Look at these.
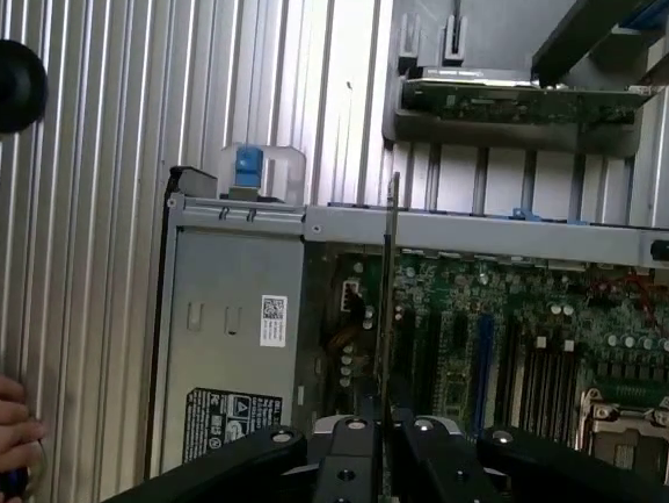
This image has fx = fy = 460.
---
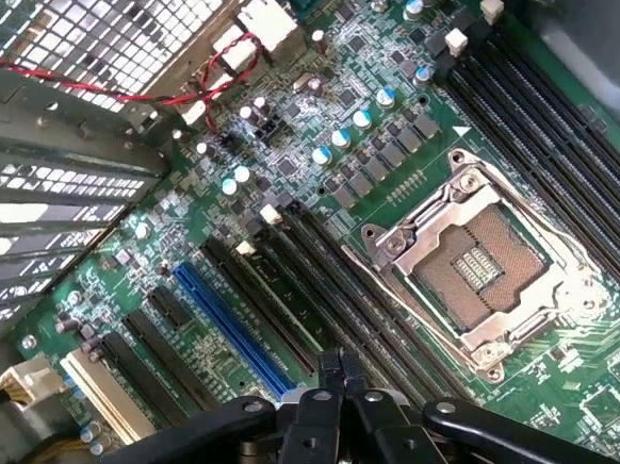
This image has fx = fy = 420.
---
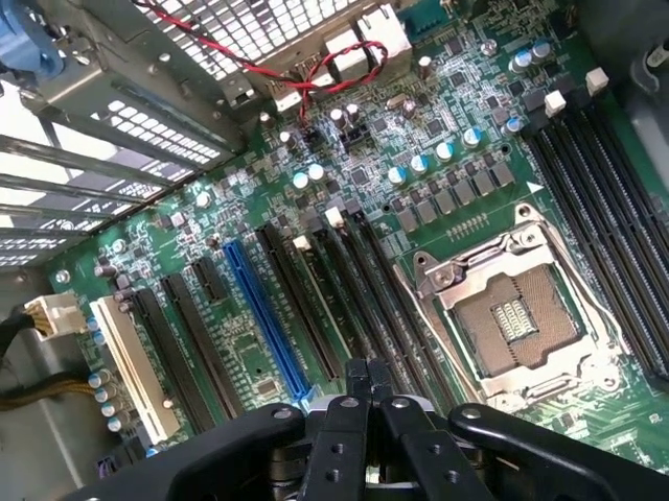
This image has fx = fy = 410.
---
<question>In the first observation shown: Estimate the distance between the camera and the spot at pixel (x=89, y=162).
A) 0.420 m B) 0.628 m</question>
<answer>A</answer>
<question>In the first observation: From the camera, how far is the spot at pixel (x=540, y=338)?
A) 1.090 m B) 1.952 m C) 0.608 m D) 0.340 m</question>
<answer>D</answer>
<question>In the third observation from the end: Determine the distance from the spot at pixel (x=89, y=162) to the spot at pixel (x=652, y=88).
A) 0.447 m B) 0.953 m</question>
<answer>A</answer>
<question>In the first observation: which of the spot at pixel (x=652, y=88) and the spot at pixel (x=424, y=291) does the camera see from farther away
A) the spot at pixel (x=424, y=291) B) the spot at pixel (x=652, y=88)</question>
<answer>A</answer>
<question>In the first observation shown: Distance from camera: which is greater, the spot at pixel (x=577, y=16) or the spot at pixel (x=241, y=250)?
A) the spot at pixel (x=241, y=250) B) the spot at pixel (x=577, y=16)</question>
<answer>B</answer>
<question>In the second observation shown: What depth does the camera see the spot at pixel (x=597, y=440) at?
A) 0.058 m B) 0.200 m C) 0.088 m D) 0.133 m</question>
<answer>B</answer>
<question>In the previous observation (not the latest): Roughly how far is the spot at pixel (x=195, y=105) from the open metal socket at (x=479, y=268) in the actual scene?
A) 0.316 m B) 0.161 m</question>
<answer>B</answer>
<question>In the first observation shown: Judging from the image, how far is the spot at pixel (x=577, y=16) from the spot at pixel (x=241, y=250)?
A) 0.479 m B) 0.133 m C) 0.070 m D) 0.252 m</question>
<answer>D</answer>
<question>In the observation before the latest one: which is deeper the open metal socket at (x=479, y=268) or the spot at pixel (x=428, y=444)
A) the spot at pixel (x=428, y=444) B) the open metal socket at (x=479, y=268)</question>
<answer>B</answer>
